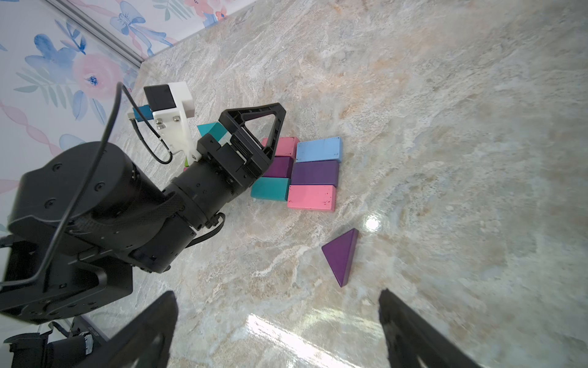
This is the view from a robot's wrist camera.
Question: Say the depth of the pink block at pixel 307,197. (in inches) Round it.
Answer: 11 inches

